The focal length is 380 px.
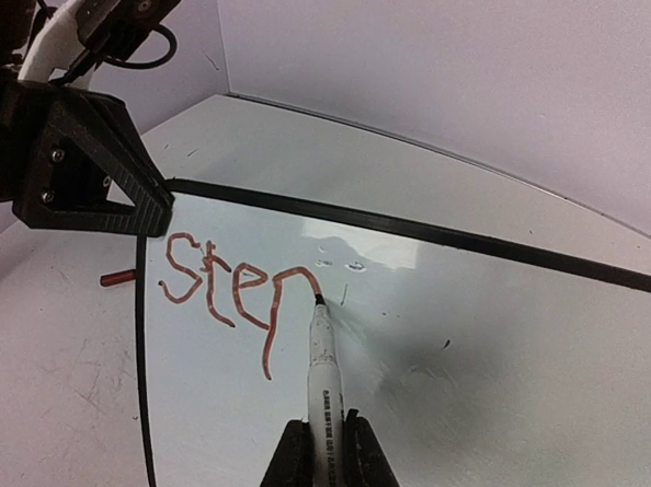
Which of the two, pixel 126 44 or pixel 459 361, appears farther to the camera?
pixel 126 44

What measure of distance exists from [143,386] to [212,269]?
0.083 metres

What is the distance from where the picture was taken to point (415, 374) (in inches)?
5.19

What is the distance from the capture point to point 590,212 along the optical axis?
42.6cm

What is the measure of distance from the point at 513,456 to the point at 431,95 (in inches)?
20.09

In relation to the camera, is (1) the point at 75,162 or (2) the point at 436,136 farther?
(2) the point at 436,136

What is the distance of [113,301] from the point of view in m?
0.344

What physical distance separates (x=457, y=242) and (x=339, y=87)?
563 mm

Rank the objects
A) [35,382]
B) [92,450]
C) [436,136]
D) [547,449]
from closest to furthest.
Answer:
[547,449] → [92,450] → [35,382] → [436,136]

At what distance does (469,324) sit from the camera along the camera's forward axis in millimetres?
123

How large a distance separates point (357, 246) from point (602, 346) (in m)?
0.102

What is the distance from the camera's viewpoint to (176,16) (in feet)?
1.896

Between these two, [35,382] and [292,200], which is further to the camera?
[35,382]

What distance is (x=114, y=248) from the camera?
0.400 meters

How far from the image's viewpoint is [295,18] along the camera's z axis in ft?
1.858

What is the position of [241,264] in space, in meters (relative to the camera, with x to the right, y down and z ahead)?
(-0.032, 0.008, 0.141)

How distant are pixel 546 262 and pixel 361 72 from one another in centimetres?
54.0

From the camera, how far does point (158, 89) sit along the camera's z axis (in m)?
0.626

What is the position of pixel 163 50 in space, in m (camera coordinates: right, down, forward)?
(-0.299, -0.358, 0.594)

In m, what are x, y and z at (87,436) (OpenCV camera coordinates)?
(-0.199, 0.161, 0.243)

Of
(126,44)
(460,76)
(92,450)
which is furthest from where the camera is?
(460,76)

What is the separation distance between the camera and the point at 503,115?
47.2 cm
